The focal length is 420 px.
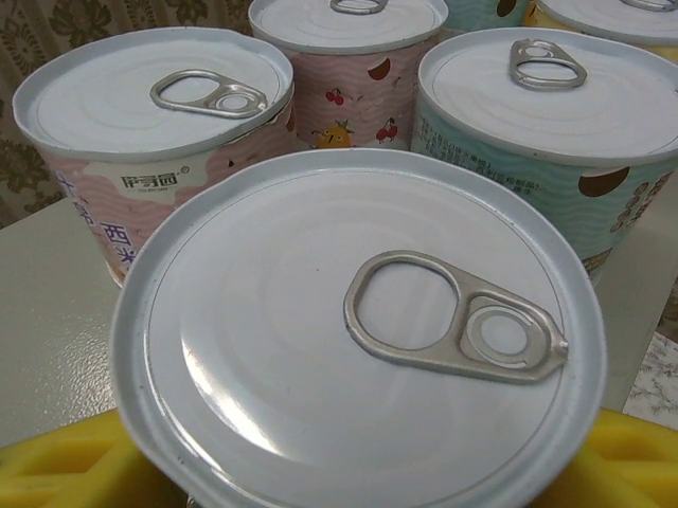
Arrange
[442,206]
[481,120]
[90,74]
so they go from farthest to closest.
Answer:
[90,74] > [481,120] > [442,206]

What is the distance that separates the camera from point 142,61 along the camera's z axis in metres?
0.128

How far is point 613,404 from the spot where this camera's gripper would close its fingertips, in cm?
7.8

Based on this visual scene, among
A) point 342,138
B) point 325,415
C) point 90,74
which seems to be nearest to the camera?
point 325,415

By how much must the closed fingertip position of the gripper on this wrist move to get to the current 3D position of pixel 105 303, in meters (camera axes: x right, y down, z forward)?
(-0.082, -0.019, 0.046)

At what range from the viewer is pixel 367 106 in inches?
5.82

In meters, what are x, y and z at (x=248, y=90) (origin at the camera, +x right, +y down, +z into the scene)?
(-0.026, -0.046, 0.115)

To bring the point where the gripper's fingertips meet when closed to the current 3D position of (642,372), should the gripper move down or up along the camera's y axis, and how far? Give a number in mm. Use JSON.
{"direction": "down", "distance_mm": 107}

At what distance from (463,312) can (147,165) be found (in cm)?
7.8

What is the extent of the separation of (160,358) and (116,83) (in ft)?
0.317

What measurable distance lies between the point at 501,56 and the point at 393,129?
0.147ft

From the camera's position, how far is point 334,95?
0.146 meters

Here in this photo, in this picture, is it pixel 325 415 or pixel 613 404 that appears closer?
pixel 325 415

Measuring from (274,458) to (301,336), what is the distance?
0.017 m

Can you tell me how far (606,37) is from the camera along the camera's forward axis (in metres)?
0.143

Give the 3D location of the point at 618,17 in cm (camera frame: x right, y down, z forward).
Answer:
(10.2, -8.7, 15.1)

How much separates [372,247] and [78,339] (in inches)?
4.34

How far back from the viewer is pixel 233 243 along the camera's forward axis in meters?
0.074

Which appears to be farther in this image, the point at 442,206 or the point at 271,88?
the point at 271,88

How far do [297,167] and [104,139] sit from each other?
5.1cm

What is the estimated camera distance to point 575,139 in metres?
0.096

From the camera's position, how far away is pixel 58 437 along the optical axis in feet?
0.229

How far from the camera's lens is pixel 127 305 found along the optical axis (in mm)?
64

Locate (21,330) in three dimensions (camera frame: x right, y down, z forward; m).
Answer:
(-0.104, 0.025, 0.132)

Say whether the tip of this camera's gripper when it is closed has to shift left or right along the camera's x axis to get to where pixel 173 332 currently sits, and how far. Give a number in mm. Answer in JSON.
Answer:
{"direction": "left", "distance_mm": 27}

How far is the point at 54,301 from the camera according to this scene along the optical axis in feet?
0.460
